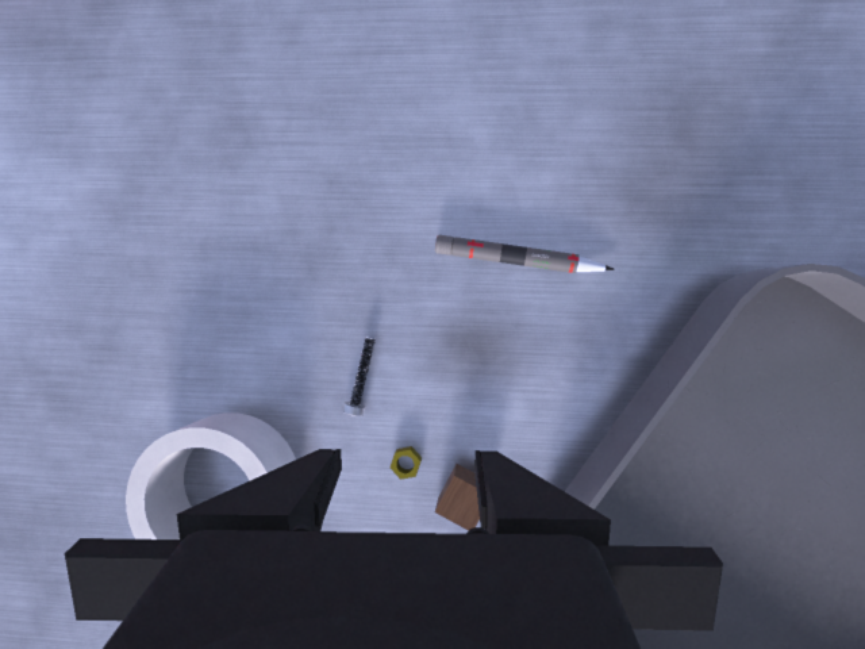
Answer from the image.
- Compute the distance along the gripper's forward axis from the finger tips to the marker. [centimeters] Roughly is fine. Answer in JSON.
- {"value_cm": 22}
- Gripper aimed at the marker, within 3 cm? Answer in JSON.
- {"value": false}
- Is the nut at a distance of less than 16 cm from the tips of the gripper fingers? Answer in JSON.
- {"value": false}
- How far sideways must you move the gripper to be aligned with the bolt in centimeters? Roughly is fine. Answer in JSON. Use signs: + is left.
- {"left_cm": 5}
